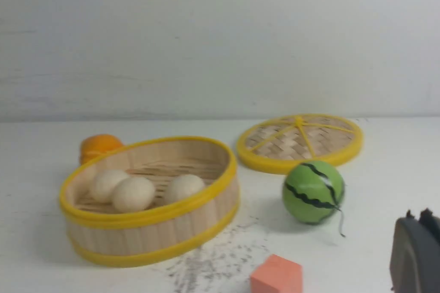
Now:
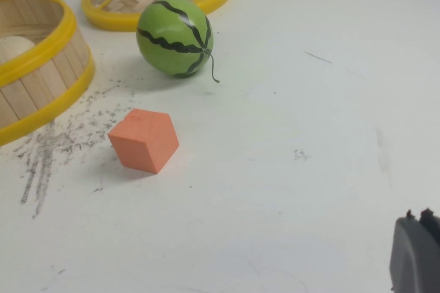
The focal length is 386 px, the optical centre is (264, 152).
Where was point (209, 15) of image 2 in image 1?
[340, 167]
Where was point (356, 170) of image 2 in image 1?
out of view
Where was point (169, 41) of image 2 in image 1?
[309, 197]
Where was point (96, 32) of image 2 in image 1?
[243, 169]
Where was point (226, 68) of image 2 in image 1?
[353, 223]
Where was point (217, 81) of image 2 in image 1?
[343, 236]
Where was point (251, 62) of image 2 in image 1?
[377, 221]
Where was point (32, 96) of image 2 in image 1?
[193, 225]
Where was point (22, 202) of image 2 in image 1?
out of view
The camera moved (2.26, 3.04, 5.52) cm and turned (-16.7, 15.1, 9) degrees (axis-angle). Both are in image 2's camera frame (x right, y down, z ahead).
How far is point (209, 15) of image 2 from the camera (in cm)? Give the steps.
Same point in image 1: (340, 167)
Lens distortion: small
With the camera's turn undone = (340, 167) rotated by (16.7, -15.1, -9) degrees = (230, 49)
Parallax in y = 49 − 15 = 34 px
Pixels from centre = 49 − 152 = -103 px
Depth = (focal length × move down − pixels from centre × move ahead) / parallax = (386 × 3.04 − (-103) × 5.52) / 34 = (1173.44 − (-568.56)) / 34 = 1742 / 34 = 51.2 cm
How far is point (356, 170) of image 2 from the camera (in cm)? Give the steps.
Same point in image 1: out of view, so can't triangulate
Depth by eye ≈ 29.3 cm
